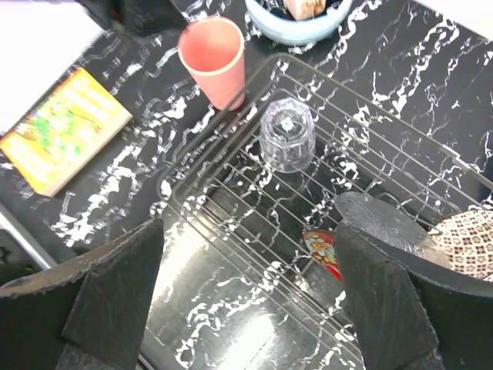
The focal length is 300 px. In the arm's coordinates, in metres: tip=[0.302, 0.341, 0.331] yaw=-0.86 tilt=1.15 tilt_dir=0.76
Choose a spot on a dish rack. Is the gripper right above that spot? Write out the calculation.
Dish rack: at (254, 212)
Spot straight below the gripper: (274, 259)
Offset right in the picture ≈ -0.029 m
Offset up in the picture ≈ 0.071 m
Picture right, in the arm's axes = (cos(yaw), sin(yaw)) = (cos(-0.86), sin(-0.86)) = (0.652, -0.758)
Picture up, in the arm's axes = (-sin(yaw), cos(yaw)) = (0.758, 0.652)
Move = offset right × picture right + offset up × picture up = -0.029 × (0.652, -0.758) + 0.071 × (0.758, 0.652) = (0.035, 0.068) m
New position = tip + move = (0.302, 0.341) + (0.035, 0.068) = (0.337, 0.409) m
Length of the move = √(0.035² + 0.068²) = 0.076 m
Lined up (within 0.02 m)? 0.076 ≥ 0.02, so no
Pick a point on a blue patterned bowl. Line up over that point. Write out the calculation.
Blue patterned bowl: at (283, 30)
Spot straight below the gripper: (274, 259)
Offset right in the picture ≈ 0.029 m
Offset up in the picture ≈ 0.363 m
Picture right, in the arm's axes = (cos(yaw), sin(yaw)) = (cos(-0.86), sin(-0.86)) = (0.652, -0.758)
Picture up, in the arm's axes = (-sin(yaw), cos(yaw)) = (0.758, 0.652)
Move = offset right × picture right + offset up × picture up = 0.029 × (0.652, -0.758) + 0.363 × (0.758, 0.652) = (0.294, 0.215) m
New position = tip + move = (0.302, 0.341) + (0.294, 0.215) = (0.596, 0.556) m
Length of the move = √(0.294² + 0.215²) = 0.364 m
Lined up already (within 0.02 m)? 0.364 ≥ 0.02, so no
